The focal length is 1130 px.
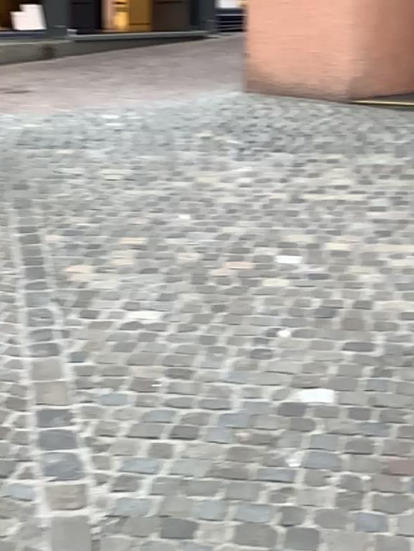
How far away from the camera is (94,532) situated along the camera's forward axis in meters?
2.71

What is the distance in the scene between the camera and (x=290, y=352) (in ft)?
12.4

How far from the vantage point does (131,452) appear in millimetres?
3107

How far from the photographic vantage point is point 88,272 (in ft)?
15.0

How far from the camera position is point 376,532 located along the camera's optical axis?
271 centimetres

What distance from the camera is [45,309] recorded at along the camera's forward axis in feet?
13.7

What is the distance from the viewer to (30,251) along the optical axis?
484 centimetres

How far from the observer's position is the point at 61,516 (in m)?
2.77

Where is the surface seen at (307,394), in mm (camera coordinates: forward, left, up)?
(3453, -299, -361)

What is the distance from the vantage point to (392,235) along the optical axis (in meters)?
4.95

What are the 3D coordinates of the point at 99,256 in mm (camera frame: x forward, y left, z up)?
(4774, 456, 81)
